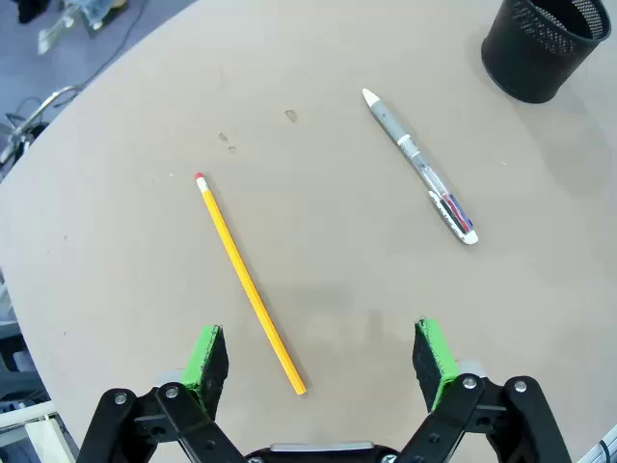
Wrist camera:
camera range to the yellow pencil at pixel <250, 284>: 25.2 cm
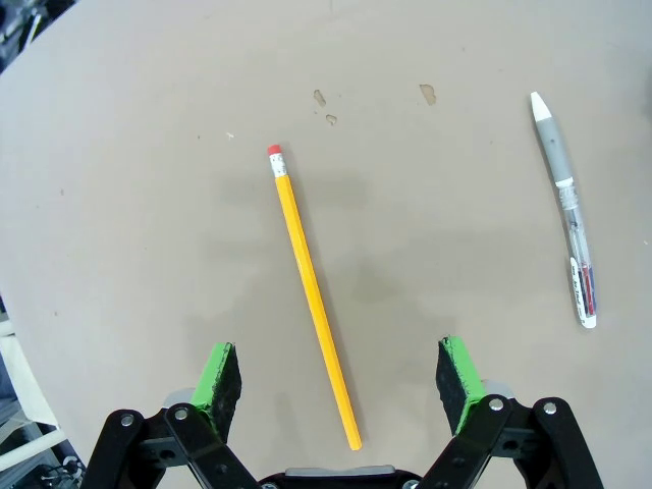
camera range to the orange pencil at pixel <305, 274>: 19.6 cm
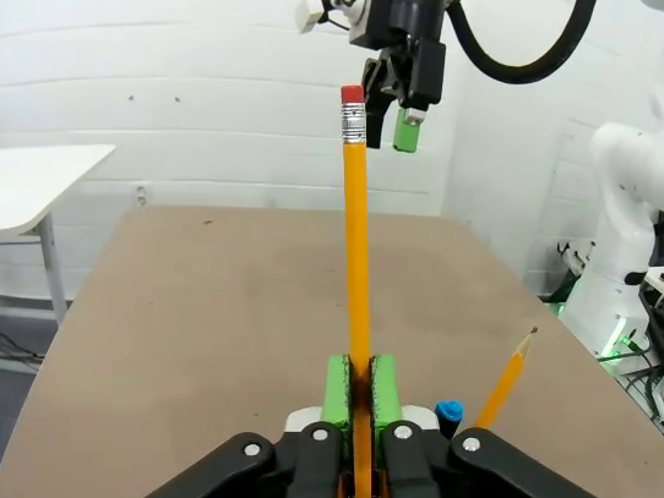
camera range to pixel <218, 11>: 139.3 cm
